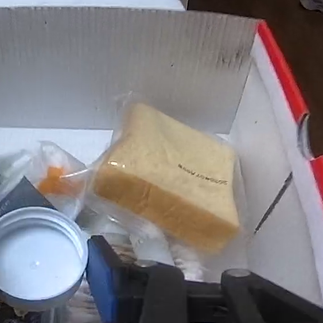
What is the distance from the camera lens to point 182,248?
0.716 ft

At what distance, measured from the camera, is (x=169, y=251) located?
213 mm

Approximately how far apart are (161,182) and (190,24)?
0.352 feet

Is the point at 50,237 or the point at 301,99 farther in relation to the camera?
the point at 301,99

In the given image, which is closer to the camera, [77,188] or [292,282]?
[292,282]

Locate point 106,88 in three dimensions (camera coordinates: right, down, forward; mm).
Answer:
(-37, -50, 290)

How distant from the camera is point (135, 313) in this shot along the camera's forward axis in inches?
3.89

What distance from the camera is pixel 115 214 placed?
218mm

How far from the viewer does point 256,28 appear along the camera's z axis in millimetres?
263

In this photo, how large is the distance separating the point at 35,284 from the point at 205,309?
60 millimetres

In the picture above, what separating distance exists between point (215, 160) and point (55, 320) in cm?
13.1

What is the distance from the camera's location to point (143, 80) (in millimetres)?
288

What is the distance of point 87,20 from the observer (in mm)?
250

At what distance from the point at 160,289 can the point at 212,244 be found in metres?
0.133

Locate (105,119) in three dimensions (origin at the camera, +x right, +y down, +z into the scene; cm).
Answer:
(-4.1, -3.1, 31.1)

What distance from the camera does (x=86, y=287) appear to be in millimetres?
202

